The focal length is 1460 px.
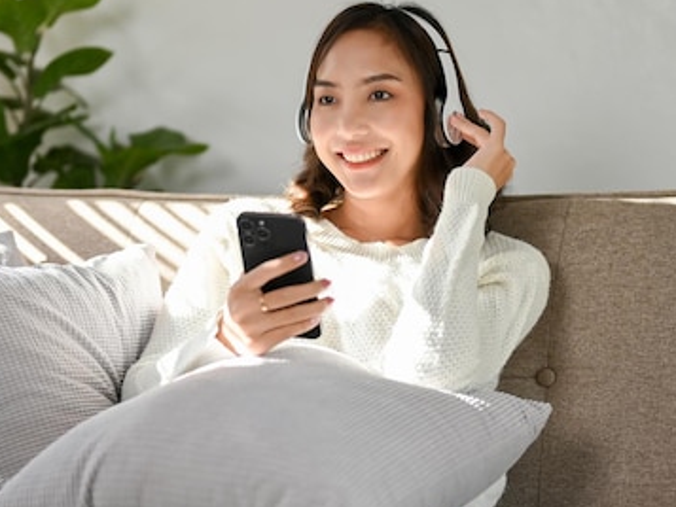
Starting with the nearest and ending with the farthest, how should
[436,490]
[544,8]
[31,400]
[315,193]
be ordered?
1. [436,490]
2. [31,400]
3. [315,193]
4. [544,8]

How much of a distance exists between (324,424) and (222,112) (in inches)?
84.3

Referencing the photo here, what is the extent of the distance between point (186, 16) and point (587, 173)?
3.48 ft

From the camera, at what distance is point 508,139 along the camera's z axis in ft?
10.6

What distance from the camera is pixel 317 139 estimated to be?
6.71 ft

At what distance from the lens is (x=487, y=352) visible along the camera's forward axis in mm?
1869

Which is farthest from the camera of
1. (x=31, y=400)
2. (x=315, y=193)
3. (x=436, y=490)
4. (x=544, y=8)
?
(x=544, y=8)

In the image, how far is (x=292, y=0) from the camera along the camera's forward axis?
3.44 metres

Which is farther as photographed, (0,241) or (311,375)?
(0,241)

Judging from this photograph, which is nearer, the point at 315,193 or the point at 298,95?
the point at 315,193

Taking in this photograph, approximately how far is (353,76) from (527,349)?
445mm

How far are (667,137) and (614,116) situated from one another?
12cm

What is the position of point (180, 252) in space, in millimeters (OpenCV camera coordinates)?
(-238, -1, 2207)

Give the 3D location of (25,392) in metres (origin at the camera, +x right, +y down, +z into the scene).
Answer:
(-0.39, 0.17, 1.82)

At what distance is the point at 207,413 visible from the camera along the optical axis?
4.92ft

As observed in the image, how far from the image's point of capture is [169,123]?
360 centimetres

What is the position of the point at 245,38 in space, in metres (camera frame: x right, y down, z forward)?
(-0.22, -0.51, 3.49)

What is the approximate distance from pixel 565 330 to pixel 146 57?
192 cm

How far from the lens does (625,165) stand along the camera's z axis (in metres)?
3.16

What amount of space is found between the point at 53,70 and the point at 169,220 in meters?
1.34

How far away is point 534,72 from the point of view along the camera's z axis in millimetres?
3202

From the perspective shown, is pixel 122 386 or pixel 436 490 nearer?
pixel 436 490

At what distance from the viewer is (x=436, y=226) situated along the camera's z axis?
1928mm
